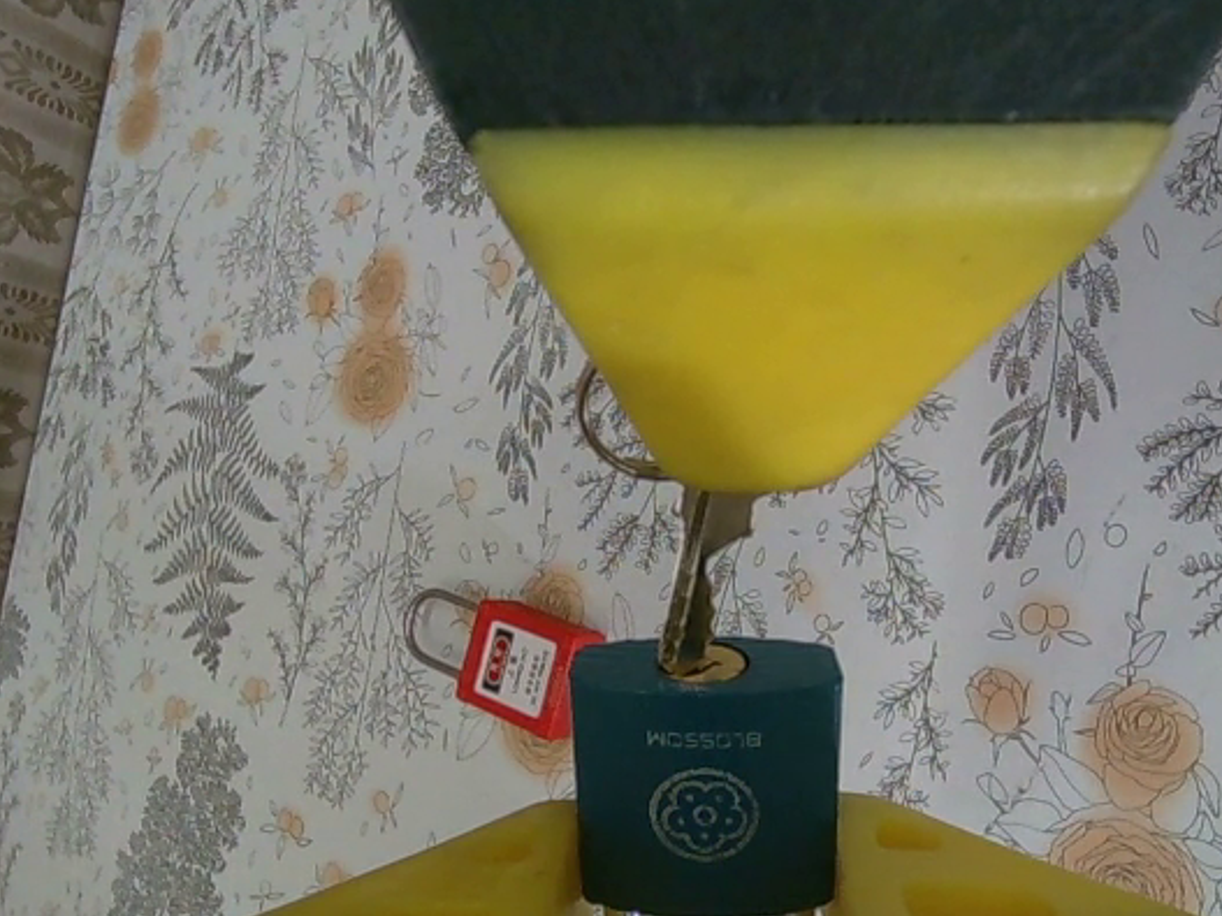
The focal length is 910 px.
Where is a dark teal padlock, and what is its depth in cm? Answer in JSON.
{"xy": [706, 778], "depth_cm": 8.2}
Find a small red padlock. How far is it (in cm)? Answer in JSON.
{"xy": [508, 675], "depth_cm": 32.0}
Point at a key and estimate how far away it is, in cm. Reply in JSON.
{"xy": [715, 518], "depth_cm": 7.9}
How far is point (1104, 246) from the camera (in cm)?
26.2
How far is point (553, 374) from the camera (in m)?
0.351
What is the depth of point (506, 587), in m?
0.350
